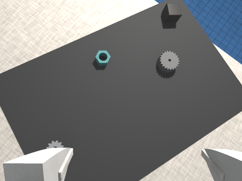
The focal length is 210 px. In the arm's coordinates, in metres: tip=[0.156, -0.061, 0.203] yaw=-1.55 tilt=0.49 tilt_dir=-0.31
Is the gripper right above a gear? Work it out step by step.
Gear: pixel (168, 61)
Going straight down, the gripper lands at: (101, 150)
Offset right in the picture ≈ 0.127 m
Offset up in the picture ≈ 0.171 m
Picture right, in the arm's axes = (cos(yaw), sin(yaw)) = (cos(-1.55), sin(-1.55)) = (0.021, -1.000)
Picture up, in the arm's axes = (-sin(yaw), cos(yaw)) = (1.000, 0.021)
Move = offset right × picture right + offset up × picture up = 0.127 × (0.021, -1.000) + 0.171 × (1.000, 0.021) = (0.174, -0.123) m
Goal = tip + move = (0.156, -0.061) + (0.174, -0.123) = (0.330, -0.184) m
Distance to move = √(0.174² + (-0.123)²) = 0.213 m
Lined up (within 0.02 m)? 0.213 ≥ 0.02, so no
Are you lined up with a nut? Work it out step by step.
Nut: pixel (102, 54)
Going straight down, the gripper lands at: (101, 150)
Offset right in the picture ≈ -0.002 m
Offset up in the picture ≈ 0.183 m
Picture right, in the arm's axes = (cos(yaw), sin(yaw)) = (cos(-1.55), sin(-1.55)) = (0.021, -1.000)
Picture up, in the arm's axes = (-sin(yaw), cos(yaw)) = (1.000, 0.021)
Move = offset right × picture right + offset up × picture up = -0.002 × (0.021, -1.000) + 0.183 × (1.000, 0.021) = (0.183, 0.006) m
Goal = tip + move = (0.156, -0.061) + (0.183, 0.006) = (0.339, -0.055) m
Distance to move = √(0.183² + 0.006²) = 0.183 m
Lined up (within 0.02 m)? 0.183 ≥ 0.02, so no
